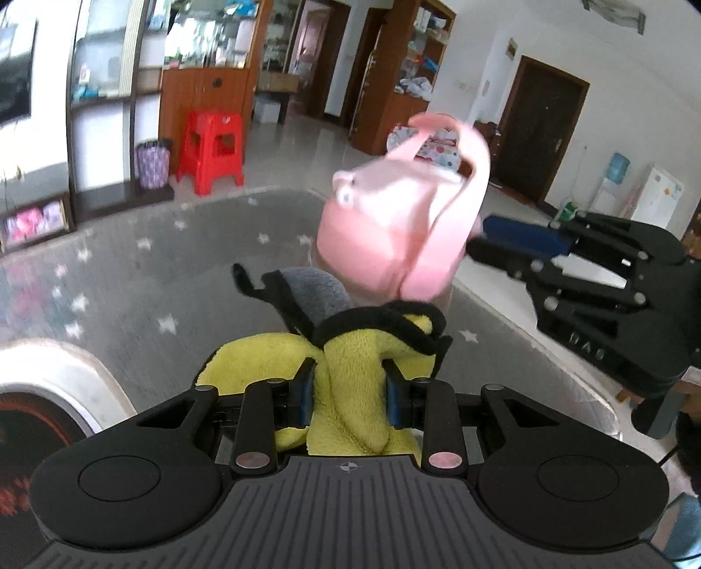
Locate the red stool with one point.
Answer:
(213, 149)

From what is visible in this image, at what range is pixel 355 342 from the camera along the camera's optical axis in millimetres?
118

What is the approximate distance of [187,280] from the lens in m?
0.341

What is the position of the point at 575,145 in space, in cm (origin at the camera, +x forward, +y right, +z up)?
(310.6, 286.7, 178.9)

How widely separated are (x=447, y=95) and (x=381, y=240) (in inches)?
163.36

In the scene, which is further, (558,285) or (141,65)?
(141,65)

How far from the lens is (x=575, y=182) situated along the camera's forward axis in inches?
129.31

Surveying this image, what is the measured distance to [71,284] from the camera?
0.916 feet

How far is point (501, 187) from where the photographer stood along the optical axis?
402.5cm

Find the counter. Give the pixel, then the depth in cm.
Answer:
(132, 280), 31.5 cm

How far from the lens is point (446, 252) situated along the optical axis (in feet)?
0.462

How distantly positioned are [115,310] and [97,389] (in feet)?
0.318

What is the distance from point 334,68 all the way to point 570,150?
357.1 centimetres

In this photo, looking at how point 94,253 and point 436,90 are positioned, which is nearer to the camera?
point 94,253

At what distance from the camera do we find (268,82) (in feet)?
11.351

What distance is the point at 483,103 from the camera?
10.851ft

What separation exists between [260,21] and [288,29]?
2351 millimetres

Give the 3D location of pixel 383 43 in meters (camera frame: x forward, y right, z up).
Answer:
(2.910, 0.395, 2.749)

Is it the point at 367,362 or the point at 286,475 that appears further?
the point at 367,362

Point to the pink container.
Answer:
(394,228)
